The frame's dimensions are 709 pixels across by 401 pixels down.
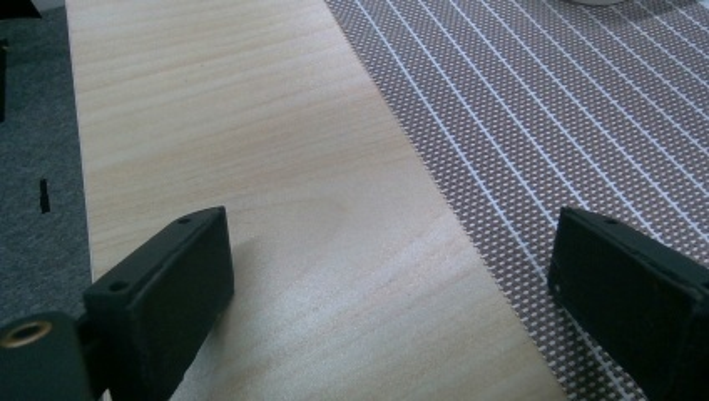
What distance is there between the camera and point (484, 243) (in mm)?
106

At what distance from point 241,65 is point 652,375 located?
14.8 cm

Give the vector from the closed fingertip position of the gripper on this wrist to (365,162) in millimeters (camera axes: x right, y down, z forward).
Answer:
(-6, -20, 5)

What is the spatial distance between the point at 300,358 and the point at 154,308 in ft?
0.141

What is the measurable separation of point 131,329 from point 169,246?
0.017 m

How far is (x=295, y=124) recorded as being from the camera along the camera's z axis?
0.413 feet

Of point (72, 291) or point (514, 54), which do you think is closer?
point (514, 54)

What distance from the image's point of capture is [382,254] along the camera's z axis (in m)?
0.104

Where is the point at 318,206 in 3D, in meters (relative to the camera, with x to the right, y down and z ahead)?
(-0.011, 0.002, 0.111)

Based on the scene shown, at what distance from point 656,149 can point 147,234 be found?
0.547 ft

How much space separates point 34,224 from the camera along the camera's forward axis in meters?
0.812

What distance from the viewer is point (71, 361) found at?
47mm

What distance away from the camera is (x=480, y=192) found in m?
0.114

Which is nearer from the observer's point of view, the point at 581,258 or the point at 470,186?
the point at 581,258

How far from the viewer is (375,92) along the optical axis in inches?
5.24

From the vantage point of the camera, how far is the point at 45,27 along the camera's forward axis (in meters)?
1.117

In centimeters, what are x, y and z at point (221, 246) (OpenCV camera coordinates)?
(-3.0, 1.0, 8.2)

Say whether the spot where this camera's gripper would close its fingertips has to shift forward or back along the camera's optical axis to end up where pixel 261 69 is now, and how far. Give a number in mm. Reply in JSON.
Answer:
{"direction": "forward", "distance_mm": 25}

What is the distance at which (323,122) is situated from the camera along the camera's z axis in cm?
12.7

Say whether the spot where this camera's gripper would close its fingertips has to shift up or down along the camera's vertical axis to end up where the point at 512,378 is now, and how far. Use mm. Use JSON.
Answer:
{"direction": "down", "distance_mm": 37}

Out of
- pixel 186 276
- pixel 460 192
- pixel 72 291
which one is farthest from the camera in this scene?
pixel 72 291

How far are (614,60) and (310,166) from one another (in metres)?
0.128

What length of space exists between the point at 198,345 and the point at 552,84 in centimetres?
14.4

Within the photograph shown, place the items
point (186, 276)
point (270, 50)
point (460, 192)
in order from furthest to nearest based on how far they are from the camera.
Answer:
point (270, 50) → point (460, 192) → point (186, 276)

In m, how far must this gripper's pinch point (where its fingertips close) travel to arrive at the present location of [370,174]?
0.017

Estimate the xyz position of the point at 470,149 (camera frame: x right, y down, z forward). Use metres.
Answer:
(0.039, -0.017, 0.122)

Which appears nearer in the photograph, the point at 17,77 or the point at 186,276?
the point at 186,276
